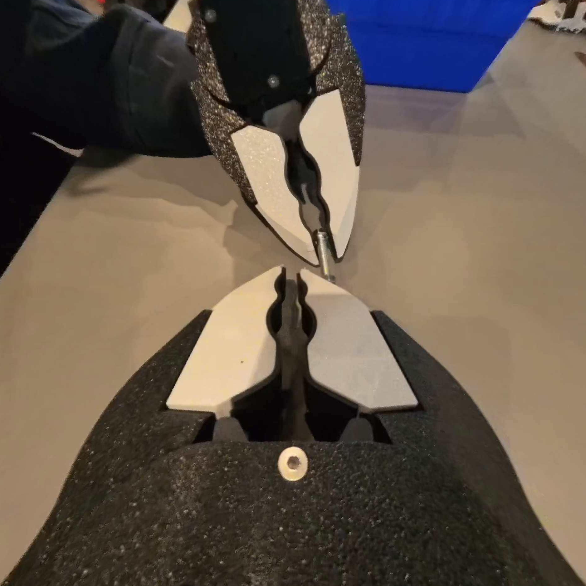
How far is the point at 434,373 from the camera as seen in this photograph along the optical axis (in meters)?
0.071

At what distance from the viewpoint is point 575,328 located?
172 millimetres

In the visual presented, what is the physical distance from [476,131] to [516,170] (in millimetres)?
62

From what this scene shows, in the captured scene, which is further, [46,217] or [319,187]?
[46,217]

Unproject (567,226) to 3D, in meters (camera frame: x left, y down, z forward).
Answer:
(-0.235, -0.058, 0.214)

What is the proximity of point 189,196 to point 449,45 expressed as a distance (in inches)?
11.98

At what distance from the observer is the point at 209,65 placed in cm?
13.0

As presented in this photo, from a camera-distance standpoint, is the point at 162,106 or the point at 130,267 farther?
the point at 162,106

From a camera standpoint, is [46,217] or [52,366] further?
[46,217]

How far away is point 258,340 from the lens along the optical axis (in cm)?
8.2

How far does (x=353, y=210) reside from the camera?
0.515ft

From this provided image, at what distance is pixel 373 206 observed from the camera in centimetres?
20.9

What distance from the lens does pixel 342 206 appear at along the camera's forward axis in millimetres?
152

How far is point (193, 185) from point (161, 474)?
0.684ft

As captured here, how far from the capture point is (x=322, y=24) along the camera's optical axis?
4.86 inches

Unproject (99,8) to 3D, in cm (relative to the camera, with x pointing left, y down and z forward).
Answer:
(132.0, -194.8, 169.8)

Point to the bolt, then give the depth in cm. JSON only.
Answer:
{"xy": [325, 253], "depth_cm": 15.7}

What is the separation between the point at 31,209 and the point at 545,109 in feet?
1.721
